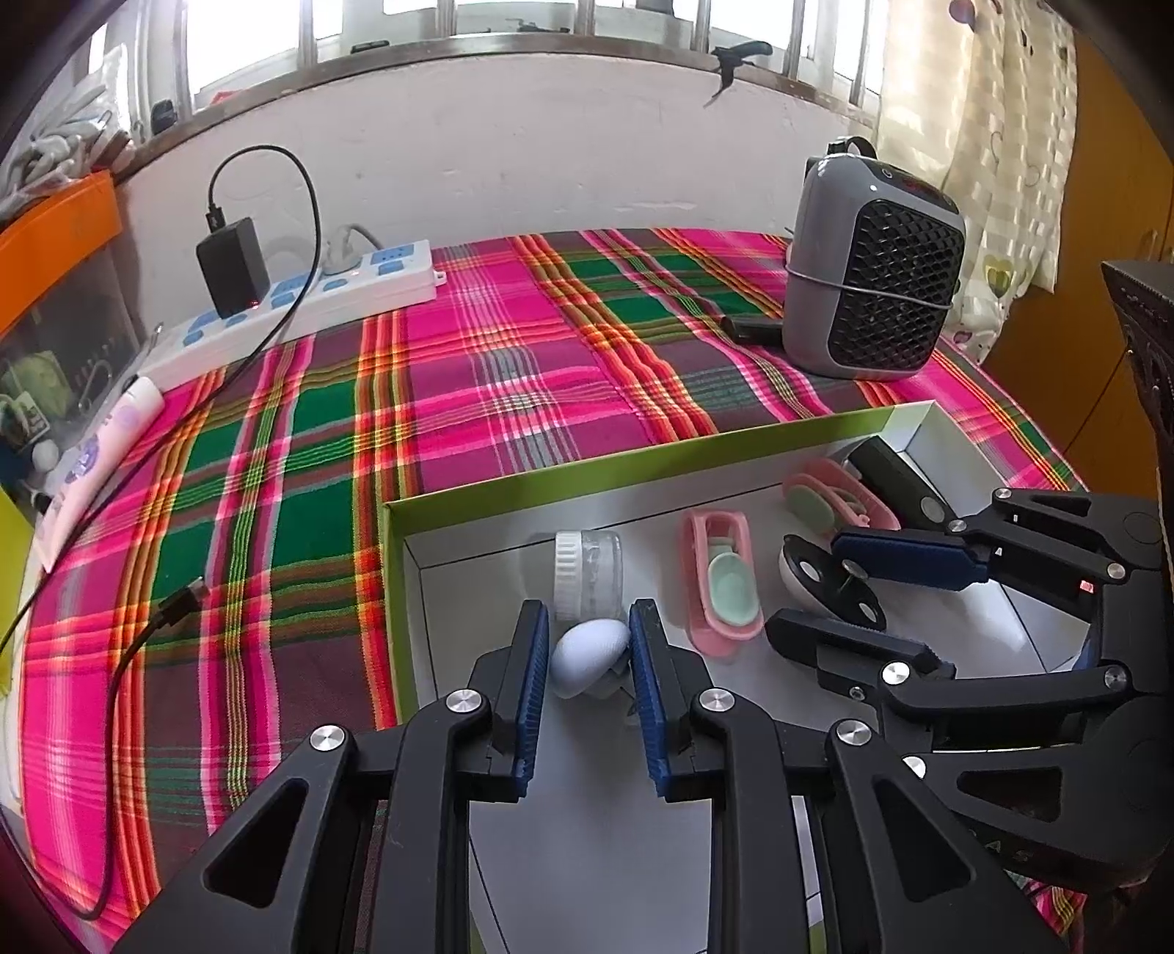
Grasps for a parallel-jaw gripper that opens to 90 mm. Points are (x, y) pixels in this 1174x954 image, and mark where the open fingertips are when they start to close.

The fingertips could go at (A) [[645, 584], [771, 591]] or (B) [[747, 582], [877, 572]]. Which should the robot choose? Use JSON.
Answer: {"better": "A", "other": "finger_hits_object"}

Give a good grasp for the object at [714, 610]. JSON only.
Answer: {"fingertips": [[654, 605], [768, 577]]}

